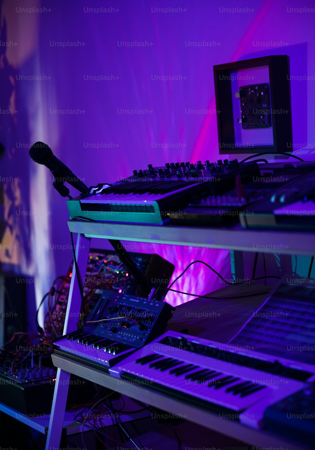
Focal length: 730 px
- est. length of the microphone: 0.18 m
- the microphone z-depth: 1.86 m
